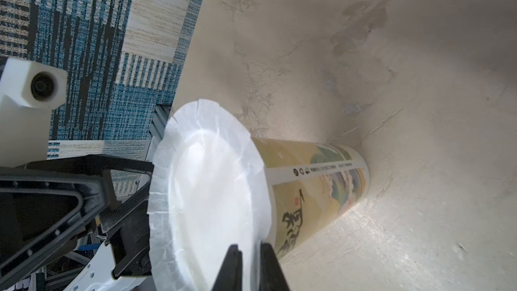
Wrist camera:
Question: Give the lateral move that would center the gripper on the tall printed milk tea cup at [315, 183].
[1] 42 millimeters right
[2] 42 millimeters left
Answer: [1]

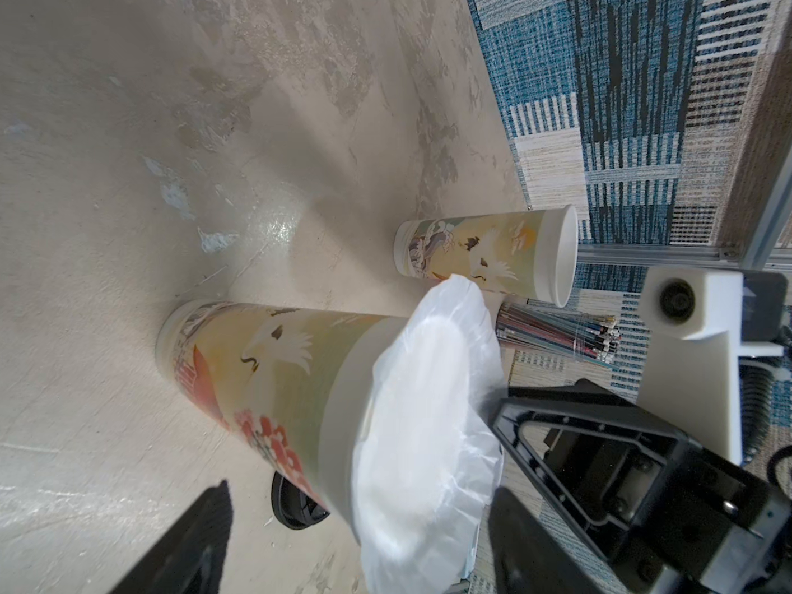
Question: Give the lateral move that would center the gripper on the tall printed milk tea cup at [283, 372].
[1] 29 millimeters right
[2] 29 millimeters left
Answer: [2]

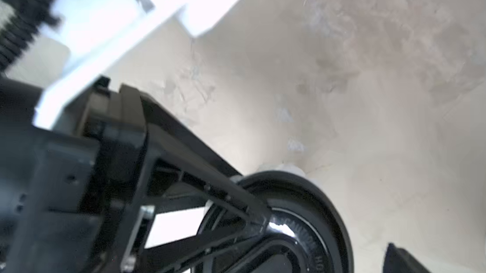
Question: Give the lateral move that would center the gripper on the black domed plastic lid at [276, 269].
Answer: 10 millimeters right.

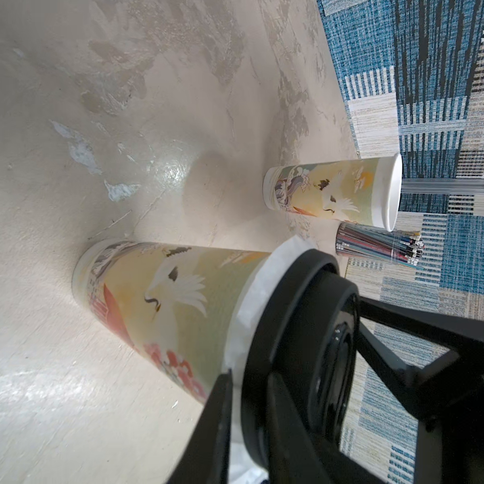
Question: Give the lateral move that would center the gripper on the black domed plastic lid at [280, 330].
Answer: 10 millimeters right.

